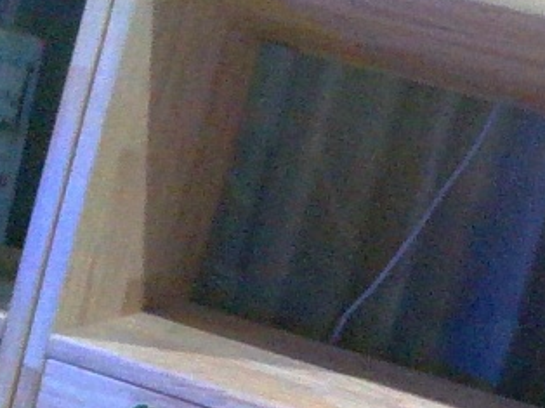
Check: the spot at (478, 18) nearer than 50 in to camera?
Yes.
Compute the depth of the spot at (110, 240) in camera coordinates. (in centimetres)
58.7 cm.
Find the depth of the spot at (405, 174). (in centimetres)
89.1 cm.
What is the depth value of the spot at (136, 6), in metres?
0.530 m.
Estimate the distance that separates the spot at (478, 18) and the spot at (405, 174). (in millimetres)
398 mm.
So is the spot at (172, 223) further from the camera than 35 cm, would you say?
Yes.
